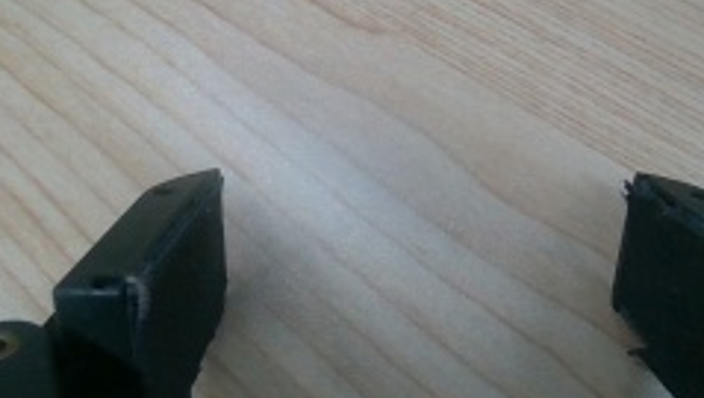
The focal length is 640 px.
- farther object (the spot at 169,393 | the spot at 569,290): the spot at 569,290
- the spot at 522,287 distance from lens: 10.7cm
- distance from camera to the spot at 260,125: 12.4cm
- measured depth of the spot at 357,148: 12.1cm
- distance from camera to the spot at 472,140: 12.2cm
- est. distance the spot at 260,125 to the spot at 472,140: 4.1cm
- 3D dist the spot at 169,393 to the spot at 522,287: 6.1cm
